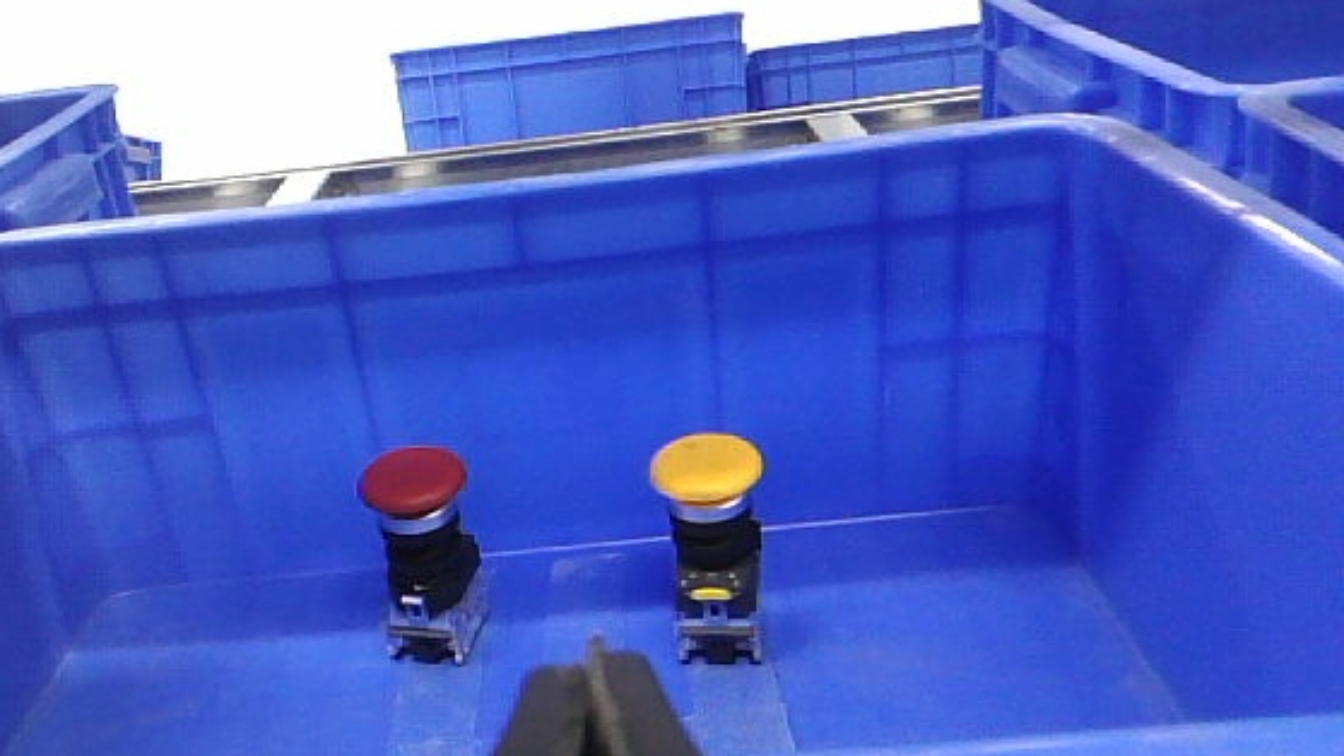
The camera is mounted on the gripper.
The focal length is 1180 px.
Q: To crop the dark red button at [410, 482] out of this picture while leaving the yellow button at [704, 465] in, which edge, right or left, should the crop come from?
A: Left
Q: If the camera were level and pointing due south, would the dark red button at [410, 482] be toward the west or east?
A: East
